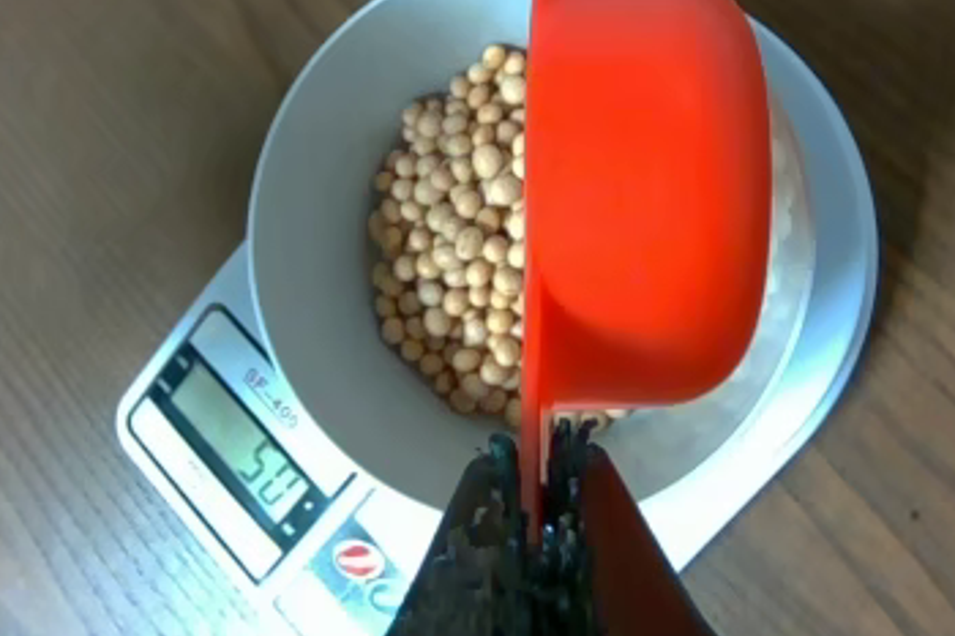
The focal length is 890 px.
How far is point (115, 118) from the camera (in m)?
0.31
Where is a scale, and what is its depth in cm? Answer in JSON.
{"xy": [317, 536], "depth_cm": 25.6}
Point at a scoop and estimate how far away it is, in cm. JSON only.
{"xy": [645, 165], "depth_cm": 9.0}
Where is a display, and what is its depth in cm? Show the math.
Pixel: (227, 427)
Opposite edges: (184, 383), (294, 505)
Size in pixels = √((294 − 184)² + (505 − 383)²) = 164 px
Real size ≈ 5.0 cm
Distance = focal length × real size ÷ size in pixels = 890 × 5.0 ÷ 164 = 27.1 cm
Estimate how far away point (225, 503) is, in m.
0.27
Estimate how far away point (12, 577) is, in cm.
30.1
